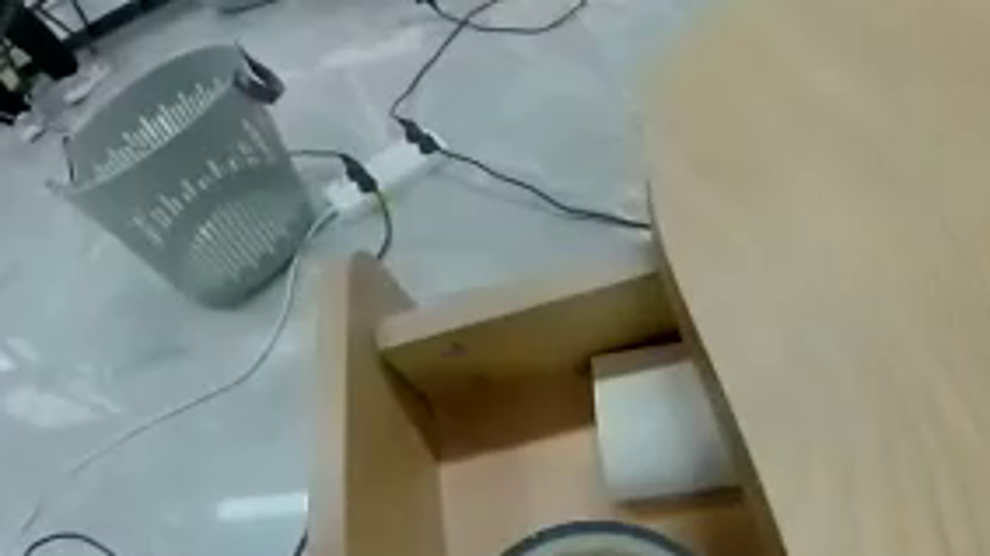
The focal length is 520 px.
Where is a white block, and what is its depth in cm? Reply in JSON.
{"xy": [662, 428], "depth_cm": 19.2}
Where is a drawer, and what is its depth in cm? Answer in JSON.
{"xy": [355, 449], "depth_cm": 18.1}
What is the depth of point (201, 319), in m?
0.84
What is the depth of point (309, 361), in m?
0.75
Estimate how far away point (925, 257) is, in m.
0.12
